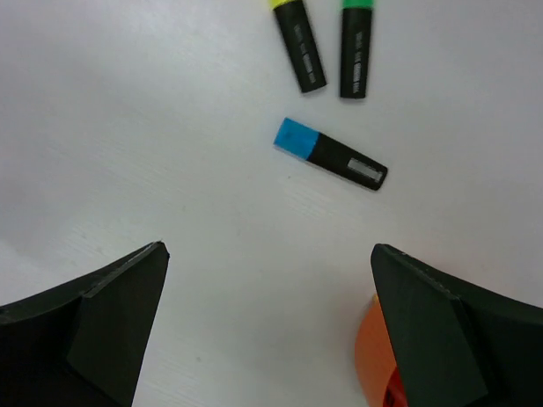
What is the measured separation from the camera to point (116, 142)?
0.990ft

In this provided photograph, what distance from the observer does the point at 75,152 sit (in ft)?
0.98

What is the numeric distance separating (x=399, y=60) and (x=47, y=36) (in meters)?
0.31

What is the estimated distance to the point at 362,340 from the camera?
32.4 cm

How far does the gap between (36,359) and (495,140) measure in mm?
378

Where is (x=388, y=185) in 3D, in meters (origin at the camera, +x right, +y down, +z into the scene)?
(0.110, -0.017, 0.326)

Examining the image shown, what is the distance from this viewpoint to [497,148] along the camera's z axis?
0.33 metres

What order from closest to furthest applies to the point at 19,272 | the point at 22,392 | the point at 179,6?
the point at 22,392
the point at 179,6
the point at 19,272

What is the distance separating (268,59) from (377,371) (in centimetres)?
27.5

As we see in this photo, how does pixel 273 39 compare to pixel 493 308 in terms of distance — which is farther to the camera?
pixel 273 39

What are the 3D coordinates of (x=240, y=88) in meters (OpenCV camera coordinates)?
(-0.027, -0.102, 0.304)

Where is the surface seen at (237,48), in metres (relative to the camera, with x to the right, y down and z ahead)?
(-0.030, -0.135, 0.299)

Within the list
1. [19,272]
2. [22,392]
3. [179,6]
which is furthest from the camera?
[19,272]

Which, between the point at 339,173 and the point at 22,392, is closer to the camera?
the point at 22,392

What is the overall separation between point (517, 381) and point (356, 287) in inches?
11.10

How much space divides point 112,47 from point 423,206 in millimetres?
315

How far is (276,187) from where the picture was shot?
318 millimetres

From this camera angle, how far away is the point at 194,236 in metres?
0.32

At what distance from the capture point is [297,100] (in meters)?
0.31

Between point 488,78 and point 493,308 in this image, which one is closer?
point 493,308

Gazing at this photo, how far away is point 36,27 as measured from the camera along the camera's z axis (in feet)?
0.93

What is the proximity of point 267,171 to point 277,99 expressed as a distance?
65mm

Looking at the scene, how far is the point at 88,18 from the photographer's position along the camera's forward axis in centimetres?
28.6
